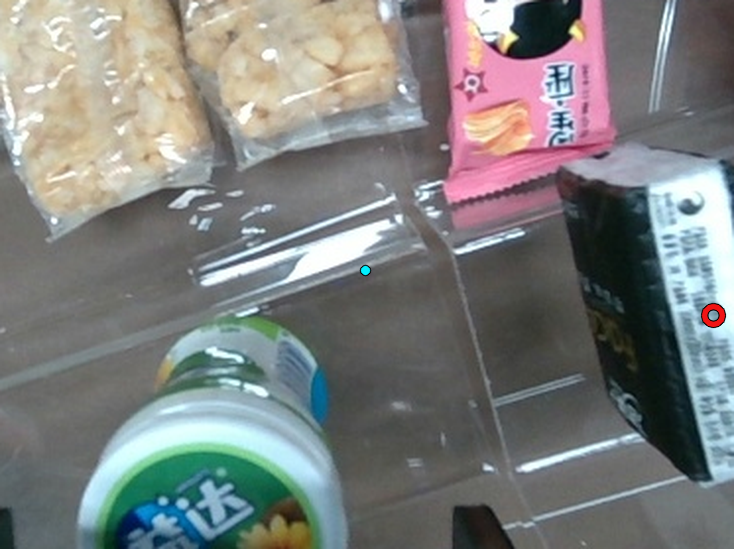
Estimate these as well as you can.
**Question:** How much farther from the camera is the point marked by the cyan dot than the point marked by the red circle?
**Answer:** Around 13.5 cm deeper.

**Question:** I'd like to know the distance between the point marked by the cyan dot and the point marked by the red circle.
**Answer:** The distance is about 15.6 cm.

